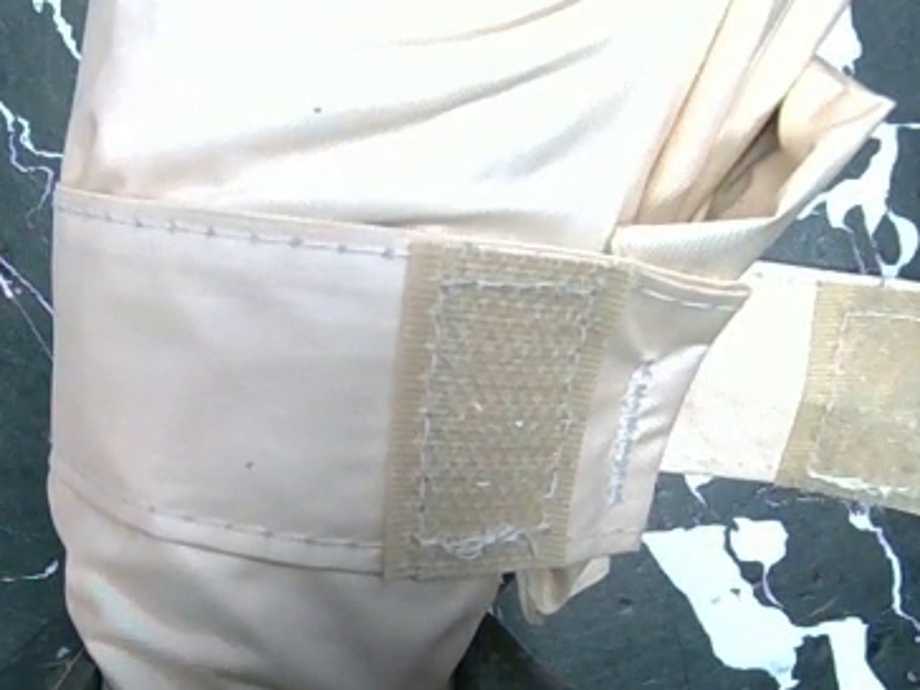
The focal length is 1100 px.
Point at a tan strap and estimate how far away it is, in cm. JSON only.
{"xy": [840, 375], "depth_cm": 14.1}
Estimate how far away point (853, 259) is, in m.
0.142
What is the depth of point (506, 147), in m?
0.091
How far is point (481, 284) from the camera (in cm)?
9.1
